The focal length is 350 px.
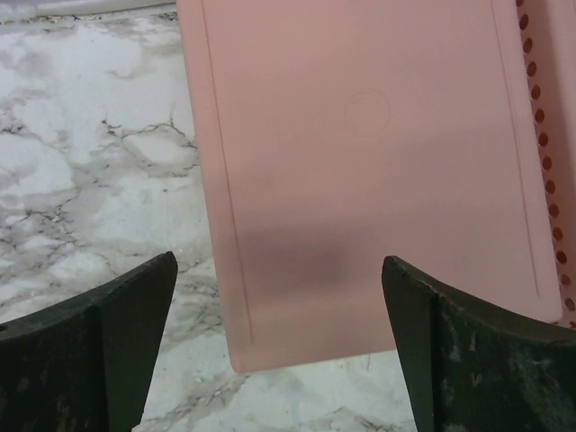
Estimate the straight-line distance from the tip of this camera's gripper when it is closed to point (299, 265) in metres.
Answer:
0.05

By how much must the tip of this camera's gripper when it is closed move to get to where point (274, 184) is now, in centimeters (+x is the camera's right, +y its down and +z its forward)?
(-0.3, -3.8, 4.4)

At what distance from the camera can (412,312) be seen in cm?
11.0

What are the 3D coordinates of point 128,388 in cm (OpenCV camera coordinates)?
(-4.9, 5.2, 10.6)

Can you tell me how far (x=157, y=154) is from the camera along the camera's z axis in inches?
10.90

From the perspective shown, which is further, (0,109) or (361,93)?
(0,109)

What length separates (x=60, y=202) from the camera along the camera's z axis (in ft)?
0.90

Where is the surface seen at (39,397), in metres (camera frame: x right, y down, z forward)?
(-0.051, 0.036, 0.070)

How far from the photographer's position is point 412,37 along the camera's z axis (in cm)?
19.6

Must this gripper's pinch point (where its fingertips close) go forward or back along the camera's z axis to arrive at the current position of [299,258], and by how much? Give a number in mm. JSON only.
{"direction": "forward", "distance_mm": 44}

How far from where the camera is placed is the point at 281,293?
0.19 m

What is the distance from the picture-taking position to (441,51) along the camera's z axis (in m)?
0.20

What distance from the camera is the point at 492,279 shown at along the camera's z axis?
0.648 feet

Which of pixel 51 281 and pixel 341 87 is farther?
pixel 51 281

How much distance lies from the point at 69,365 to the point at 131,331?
3.0 cm

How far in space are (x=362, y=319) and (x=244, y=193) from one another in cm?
9.5

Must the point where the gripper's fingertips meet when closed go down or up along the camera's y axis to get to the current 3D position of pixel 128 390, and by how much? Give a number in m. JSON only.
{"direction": "down", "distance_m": 0.033}

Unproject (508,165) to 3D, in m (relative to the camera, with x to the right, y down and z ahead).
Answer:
(0.123, -0.030, 0.198)

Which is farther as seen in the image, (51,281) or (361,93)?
(51,281)

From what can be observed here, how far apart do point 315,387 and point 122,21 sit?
329 mm

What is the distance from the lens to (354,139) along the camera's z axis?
195 millimetres

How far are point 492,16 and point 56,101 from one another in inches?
12.22

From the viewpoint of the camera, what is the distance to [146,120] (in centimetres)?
27.7

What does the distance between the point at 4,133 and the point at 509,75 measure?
1.177ft

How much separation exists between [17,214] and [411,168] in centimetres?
29.4
